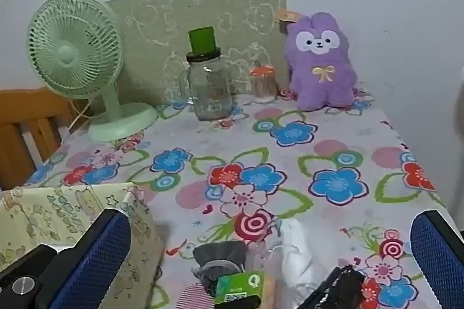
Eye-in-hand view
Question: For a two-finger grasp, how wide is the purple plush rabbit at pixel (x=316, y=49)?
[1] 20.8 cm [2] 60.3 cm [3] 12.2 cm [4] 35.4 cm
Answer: [3]

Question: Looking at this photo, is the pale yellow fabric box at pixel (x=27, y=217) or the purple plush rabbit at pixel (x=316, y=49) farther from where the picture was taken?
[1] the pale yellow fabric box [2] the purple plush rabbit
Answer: [2]

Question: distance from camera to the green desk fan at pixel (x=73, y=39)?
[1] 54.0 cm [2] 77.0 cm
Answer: [1]

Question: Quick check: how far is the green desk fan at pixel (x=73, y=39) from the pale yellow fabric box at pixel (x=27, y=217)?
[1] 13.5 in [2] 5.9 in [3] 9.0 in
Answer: [1]

